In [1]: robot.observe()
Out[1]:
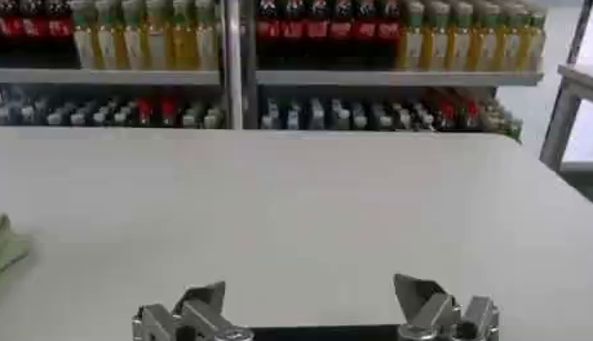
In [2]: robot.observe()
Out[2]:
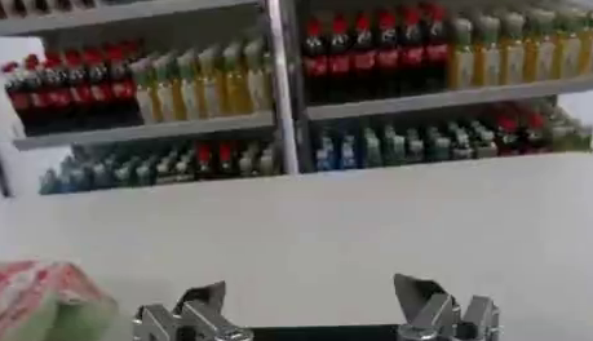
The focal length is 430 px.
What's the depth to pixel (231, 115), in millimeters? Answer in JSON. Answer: {"answer_mm": 1386}
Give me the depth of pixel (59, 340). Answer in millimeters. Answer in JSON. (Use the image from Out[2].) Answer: {"answer_mm": 350}
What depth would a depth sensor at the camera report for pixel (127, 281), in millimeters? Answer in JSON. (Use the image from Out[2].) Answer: {"answer_mm": 447}
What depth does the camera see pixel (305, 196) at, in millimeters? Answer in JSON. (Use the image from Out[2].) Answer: {"answer_mm": 582}
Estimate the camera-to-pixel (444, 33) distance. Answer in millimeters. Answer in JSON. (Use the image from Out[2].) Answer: {"answer_mm": 1268}
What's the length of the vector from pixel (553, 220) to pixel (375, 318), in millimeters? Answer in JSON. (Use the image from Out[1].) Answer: {"answer_mm": 256}
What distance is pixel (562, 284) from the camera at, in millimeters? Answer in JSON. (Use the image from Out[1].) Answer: {"answer_mm": 348}
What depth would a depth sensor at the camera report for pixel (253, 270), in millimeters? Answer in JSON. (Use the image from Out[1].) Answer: {"answer_mm": 361}
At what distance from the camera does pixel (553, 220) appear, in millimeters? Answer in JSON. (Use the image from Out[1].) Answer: {"answer_mm": 443}
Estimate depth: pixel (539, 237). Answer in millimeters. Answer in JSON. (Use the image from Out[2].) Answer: {"answer_mm": 430}
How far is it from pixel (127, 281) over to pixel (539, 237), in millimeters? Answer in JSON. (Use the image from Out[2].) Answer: {"answer_mm": 431}
